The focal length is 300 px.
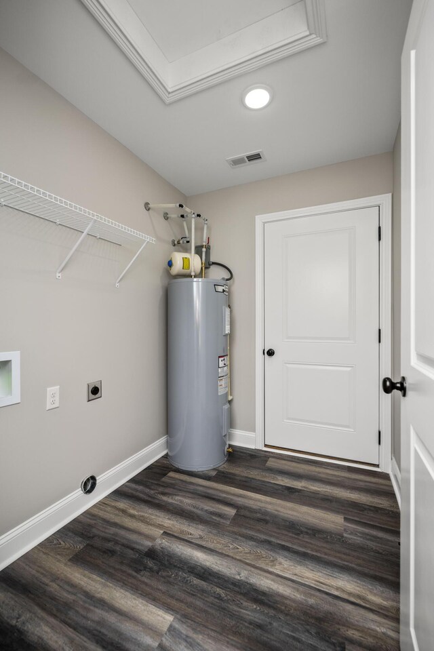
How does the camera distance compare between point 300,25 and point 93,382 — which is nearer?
point 300,25

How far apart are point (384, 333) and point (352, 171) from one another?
1.28m

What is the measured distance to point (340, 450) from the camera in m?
2.36

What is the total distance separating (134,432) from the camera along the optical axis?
2201 millimetres

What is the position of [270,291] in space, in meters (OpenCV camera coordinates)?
(0.47, -0.29, 2.57)

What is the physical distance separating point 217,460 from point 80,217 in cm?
193

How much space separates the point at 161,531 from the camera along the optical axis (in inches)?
62.4

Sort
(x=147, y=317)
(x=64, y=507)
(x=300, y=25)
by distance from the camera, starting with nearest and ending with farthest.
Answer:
1. (x=300, y=25)
2. (x=64, y=507)
3. (x=147, y=317)

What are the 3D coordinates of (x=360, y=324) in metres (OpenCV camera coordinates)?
(1.11, -0.01, 2.28)

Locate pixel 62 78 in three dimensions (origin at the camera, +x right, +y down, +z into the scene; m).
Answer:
(-0.80, -1.28, 1.53)

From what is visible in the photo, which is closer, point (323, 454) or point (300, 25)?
point (300, 25)

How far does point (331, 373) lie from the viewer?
2.38m

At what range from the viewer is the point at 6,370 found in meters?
1.38

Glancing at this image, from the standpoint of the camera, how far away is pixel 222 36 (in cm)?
146

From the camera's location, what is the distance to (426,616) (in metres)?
0.70

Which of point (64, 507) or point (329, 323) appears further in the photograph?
point (329, 323)

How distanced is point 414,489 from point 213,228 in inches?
96.2

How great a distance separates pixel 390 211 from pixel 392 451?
1.75 meters

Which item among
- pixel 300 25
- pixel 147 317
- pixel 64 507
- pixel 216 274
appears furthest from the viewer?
pixel 216 274

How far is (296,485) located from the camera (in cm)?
204

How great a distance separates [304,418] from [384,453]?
0.61 meters

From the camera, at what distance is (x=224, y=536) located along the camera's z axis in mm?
1553

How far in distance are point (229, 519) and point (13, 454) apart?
119cm
